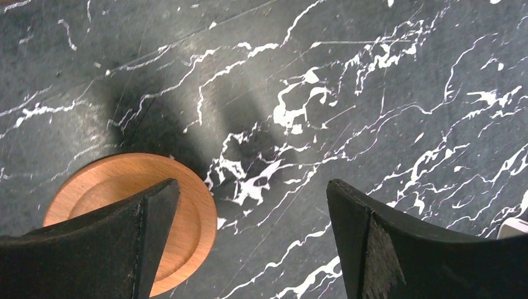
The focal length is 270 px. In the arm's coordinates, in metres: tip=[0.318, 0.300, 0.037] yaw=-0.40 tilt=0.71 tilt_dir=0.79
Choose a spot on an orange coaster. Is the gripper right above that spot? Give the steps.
Orange coaster: at (187, 212)
Going straight down, the gripper lands at: (240, 172)
Gap right in the picture: about -0.034 m
Gap up in the picture: about -0.019 m
Picture right, in the arm's axes = (cos(yaw), sin(yaw)) = (cos(-0.40), sin(-0.40)) = (0.921, -0.389)
Picture up, in the arm's axes = (-sin(yaw), cos(yaw)) = (0.389, 0.921)
Move = gap right * picture right + gap up * picture up = -0.034 * (0.921, -0.389) + (-0.019) * (0.389, 0.921) = (-0.039, -0.004) m
New position = tip + move = (0.318, 0.300) + (-0.039, -0.004) = (0.279, 0.296) m
Distance to move = sqrt((-0.039)^2 + (-0.004)^2) = 0.039 m
Lined up (within 0.02 m)? 0.039 >= 0.02, so no
